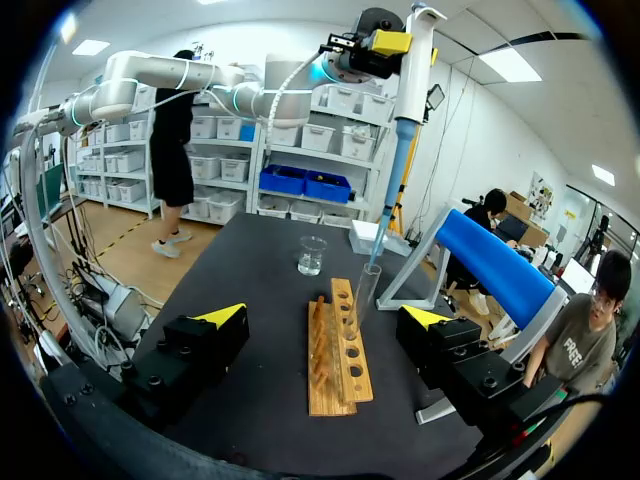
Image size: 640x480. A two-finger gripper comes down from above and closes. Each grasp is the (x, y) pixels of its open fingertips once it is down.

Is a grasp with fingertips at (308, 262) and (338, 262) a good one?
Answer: No

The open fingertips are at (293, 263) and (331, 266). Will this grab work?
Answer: No

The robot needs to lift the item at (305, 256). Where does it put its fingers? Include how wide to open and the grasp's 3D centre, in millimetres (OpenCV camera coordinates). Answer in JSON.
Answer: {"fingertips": [[294, 250], [328, 256]], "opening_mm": 86, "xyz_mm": [-32, 48, 528]}

